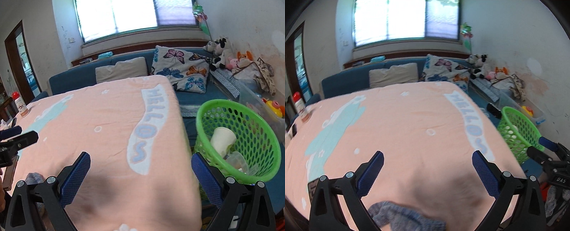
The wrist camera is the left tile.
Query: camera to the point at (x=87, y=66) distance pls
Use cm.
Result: Maybe 134.8 cm.
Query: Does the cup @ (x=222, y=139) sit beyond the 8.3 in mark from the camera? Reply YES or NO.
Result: YES
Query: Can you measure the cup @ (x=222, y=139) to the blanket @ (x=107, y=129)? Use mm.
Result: The distance is about 318 mm.
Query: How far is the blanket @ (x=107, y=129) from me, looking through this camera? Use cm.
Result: That's 35.0 cm.
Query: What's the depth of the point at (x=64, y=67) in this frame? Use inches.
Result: I'd estimate 58.5 in.
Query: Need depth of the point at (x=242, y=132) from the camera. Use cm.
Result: The depth is 32.2 cm.
